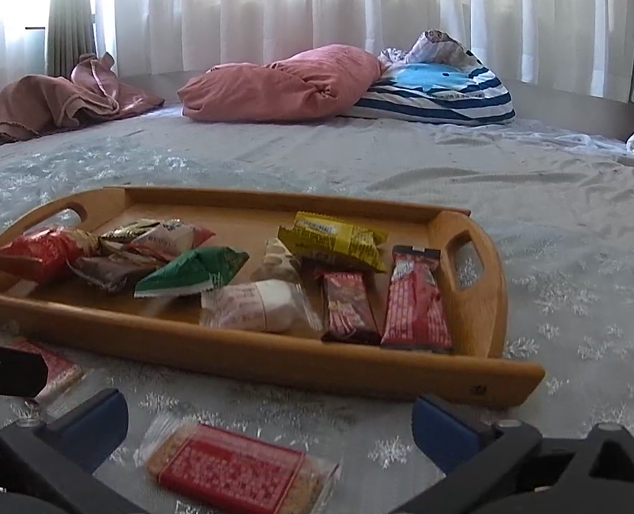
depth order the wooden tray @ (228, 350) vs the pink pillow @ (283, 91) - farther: The pink pillow.
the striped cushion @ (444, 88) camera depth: 127 cm.
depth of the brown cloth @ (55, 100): 118 cm.
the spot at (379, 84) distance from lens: 133 cm.
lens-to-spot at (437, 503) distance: 6 cm.
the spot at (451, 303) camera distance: 28 cm.
